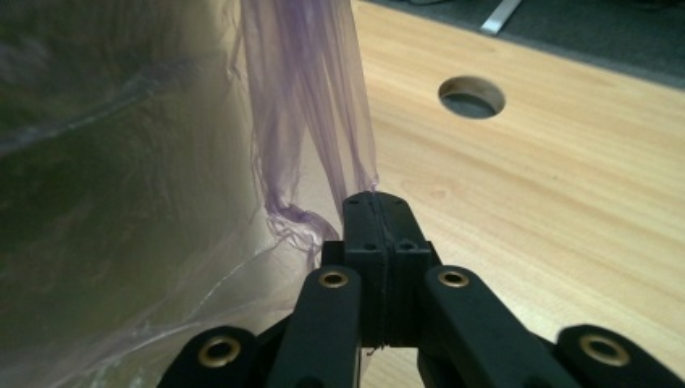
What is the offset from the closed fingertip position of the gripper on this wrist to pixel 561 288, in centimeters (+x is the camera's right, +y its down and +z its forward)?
(10.5, 4.2, 6.8)

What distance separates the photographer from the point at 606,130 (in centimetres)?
24.3

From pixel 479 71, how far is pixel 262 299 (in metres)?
0.24

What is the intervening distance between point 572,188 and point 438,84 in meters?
0.12

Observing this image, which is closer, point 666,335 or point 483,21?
point 666,335

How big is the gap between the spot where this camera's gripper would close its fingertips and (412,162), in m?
0.13

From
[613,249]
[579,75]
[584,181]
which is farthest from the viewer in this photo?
[579,75]

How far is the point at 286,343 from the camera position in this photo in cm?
5.3

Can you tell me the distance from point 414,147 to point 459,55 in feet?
0.37

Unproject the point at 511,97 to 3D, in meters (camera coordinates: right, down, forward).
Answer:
(0.128, -0.072, 0.264)

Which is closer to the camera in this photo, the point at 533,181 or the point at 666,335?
the point at 666,335

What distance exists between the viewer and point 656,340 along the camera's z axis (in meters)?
0.17

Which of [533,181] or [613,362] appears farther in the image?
[533,181]

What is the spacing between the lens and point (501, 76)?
278 mm

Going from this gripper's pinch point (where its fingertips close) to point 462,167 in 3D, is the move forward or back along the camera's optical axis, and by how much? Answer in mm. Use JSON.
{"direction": "forward", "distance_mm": 115}

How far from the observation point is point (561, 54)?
133.9 cm

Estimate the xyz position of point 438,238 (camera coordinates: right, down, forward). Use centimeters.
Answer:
(5.5, 2.5, 19.8)

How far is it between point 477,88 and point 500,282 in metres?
0.16

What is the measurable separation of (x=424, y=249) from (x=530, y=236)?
14.9cm

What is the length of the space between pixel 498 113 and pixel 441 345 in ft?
0.78

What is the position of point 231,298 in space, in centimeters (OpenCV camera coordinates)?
(-5.3, 5.0, 16.8)

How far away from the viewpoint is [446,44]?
305mm

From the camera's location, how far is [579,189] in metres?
0.21

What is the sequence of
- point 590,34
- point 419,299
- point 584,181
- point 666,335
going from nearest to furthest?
1. point 419,299
2. point 666,335
3. point 584,181
4. point 590,34

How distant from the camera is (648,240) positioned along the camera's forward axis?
0.20 m

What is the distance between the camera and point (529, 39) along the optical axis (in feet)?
4.58

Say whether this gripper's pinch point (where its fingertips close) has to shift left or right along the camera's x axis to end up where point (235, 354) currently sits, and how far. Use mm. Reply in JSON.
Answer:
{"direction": "left", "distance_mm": 25}
